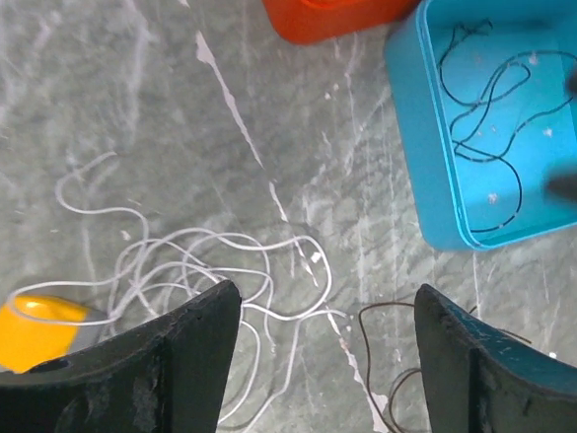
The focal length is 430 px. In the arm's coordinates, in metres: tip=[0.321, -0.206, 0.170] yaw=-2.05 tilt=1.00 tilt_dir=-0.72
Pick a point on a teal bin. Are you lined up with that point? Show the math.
Teal bin: pixel (484, 56)
Where the gripper would land if it went straight down: (255, 277)
Gap right in the picture ≈ 0.190 m
Gap up in the picture ≈ 0.193 m
Picture right, in the arm's axes = (cos(yaw), sin(yaw)) = (cos(-2.05), sin(-2.05)) = (-0.461, -0.887)
Picture up, in the arm's axes = (-sin(yaw), cos(yaw)) = (0.887, -0.461)
Move = gap right × picture right + gap up × picture up = 0.190 × (-0.461, -0.887) + 0.193 × (0.887, -0.461) = (0.084, -0.258) m
New position = tip + move = (0.321, -0.206) + (0.084, -0.258) = (0.405, -0.464) m
Distance to move = √(0.084² + (-0.258)²) = 0.271 m
Lined up (within 0.02 m)? 0.271 ≥ 0.02, so no
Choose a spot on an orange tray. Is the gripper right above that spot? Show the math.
Orange tray: pixel (308, 20)
Where the gripper would land if it went straight down: (255, 277)
Gap right in the picture ≈ 0.023 m
Gap up in the picture ≈ 0.172 m
Picture right, in the arm's axes = (cos(yaw), sin(yaw)) = (cos(-2.05), sin(-2.05)) = (-0.461, -0.887)
Picture up, in the arm's axes = (-sin(yaw), cos(yaw)) = (0.887, -0.461)
Move = gap right × picture right + gap up × picture up = 0.023 × (-0.461, -0.887) + 0.172 × (0.887, -0.461) = (0.142, -0.100) m
New position = tip + move = (0.321, -0.206) + (0.142, -0.100) = (0.463, -0.306) m
Distance to move = √(0.142² + (-0.100)²) = 0.174 m
Lined up (within 0.02 m)? 0.174 ≥ 0.02, so no
